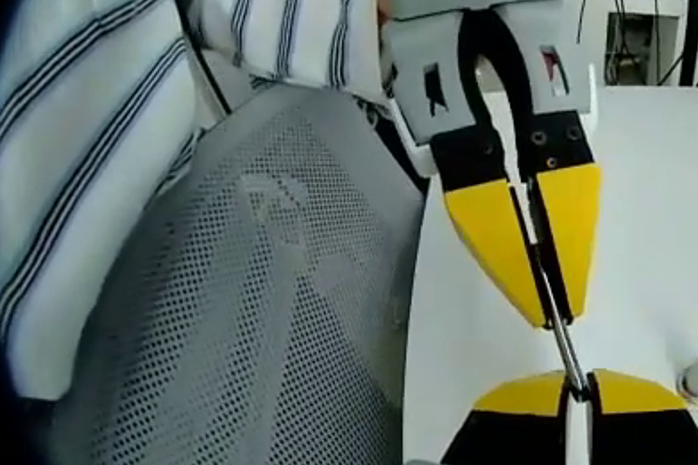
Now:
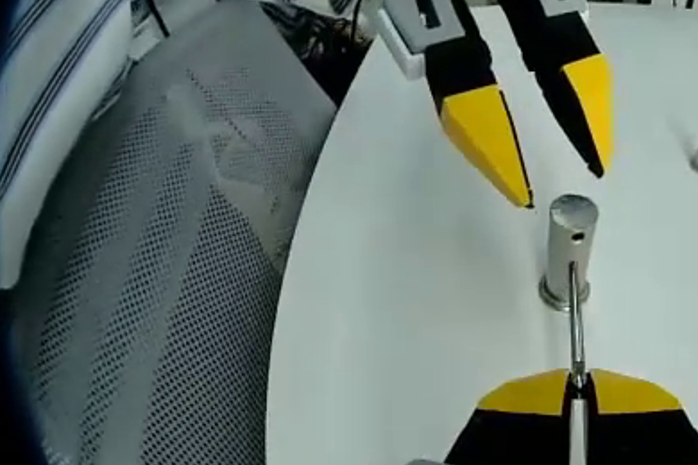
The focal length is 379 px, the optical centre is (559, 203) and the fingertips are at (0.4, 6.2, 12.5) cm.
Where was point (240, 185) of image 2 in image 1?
[330, 276]
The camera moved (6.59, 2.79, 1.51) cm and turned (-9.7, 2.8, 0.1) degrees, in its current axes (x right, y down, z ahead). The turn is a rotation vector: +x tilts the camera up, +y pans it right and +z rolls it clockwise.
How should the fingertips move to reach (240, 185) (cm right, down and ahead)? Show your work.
In image 1: (330, 276)
Lens distortion: too large to triangulate
Depth by eye ≈ 20.5 cm
Right of the camera ≈ -23.4 cm
Down from the camera ≈ -1.4 cm
From the fingertips = (right, down, depth) - fingertips = (-23.4, -1.4, 20.5) - (0.4, 6.2, 12.5) = (-23.8, -7.6, 8.0) cm
If I closed now, would that point be between the fingertips? no
